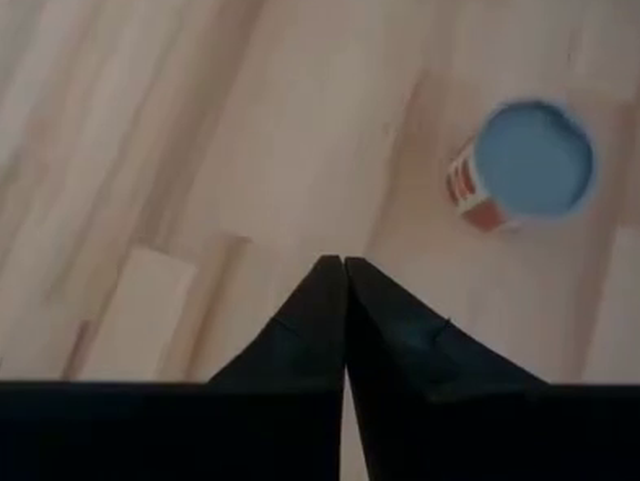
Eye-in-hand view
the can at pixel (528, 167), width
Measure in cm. 7.8
